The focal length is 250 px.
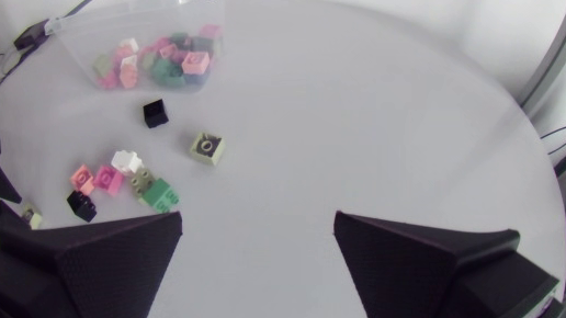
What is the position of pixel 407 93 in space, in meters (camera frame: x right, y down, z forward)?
(0.215, -0.109, 0.380)

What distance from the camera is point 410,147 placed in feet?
1.058

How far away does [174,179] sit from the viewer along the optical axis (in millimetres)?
285

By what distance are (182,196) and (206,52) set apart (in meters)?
0.212

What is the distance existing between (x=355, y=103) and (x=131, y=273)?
35.6 centimetres

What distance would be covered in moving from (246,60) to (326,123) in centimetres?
18.4

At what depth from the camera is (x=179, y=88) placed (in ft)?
1.161

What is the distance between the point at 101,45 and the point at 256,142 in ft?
0.903

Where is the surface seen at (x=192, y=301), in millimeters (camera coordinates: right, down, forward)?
(-90, 147, 214)

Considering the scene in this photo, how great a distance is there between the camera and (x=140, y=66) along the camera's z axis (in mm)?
312

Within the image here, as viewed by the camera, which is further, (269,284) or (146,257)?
(269,284)

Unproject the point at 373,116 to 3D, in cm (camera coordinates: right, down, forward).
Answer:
(13.4, -6.1, 34.8)

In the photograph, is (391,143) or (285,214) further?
(391,143)

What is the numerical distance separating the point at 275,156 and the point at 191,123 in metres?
0.129

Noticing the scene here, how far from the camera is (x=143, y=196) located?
0.781ft

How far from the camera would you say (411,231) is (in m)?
0.068

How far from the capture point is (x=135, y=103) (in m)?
0.348

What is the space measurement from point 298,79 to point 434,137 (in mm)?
234

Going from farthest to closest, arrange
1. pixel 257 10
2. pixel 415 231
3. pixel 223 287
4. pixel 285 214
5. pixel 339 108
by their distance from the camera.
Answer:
pixel 257 10 → pixel 339 108 → pixel 285 214 → pixel 223 287 → pixel 415 231

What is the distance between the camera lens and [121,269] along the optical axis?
0.196ft

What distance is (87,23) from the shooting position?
21.1cm

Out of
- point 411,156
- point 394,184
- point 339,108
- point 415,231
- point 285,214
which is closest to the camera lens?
point 415,231

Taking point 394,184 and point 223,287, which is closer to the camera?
point 223,287
